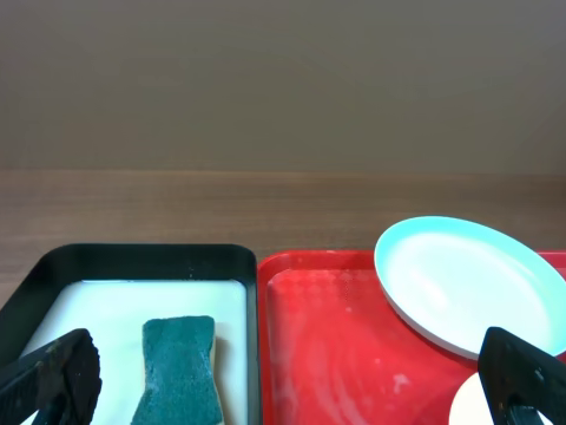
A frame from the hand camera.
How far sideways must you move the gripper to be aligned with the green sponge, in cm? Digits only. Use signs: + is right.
-6.6

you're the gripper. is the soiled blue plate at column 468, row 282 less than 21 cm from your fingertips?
no

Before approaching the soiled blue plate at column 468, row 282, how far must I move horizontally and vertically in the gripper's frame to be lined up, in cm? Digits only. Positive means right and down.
18.3, 16.2

